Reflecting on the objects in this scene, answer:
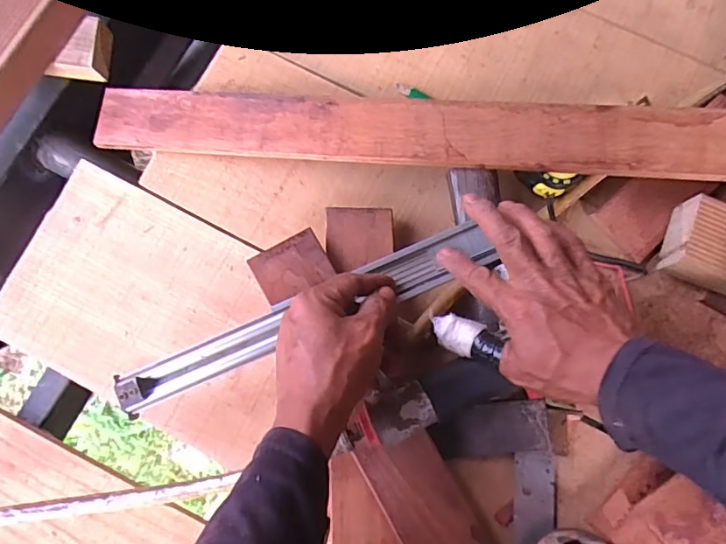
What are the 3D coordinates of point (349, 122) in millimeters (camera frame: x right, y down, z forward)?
(-12, -144, 501)

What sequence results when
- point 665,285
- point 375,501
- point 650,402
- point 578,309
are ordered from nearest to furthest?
point 650,402 → point 578,309 → point 375,501 → point 665,285

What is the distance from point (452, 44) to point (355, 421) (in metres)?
0.404

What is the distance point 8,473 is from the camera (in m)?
0.493

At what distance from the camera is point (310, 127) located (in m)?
0.508

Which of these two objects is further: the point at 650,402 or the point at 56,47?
the point at 56,47

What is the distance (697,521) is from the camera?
42.3 cm

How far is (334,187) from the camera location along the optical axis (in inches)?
20.83

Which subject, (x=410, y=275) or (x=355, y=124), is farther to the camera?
(x=355, y=124)

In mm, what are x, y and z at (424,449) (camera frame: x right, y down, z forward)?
(53, 154, 448)

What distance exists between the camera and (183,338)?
1.675ft

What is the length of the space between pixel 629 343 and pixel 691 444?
0.073 m

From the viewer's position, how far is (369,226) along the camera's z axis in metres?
0.493

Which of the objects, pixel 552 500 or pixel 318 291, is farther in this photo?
pixel 552 500

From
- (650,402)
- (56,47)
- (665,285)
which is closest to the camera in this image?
(650,402)

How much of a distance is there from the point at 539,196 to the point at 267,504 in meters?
0.367

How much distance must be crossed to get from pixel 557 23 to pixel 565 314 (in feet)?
1.179

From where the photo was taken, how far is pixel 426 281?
17.56 inches

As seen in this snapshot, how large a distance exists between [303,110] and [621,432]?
1.284 feet

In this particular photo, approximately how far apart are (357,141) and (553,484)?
363 millimetres

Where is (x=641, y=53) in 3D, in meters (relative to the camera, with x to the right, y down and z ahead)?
(0.296, -0.232, 0.546)

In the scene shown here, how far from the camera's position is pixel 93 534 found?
478 mm

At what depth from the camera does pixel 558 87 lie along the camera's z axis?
0.545 m
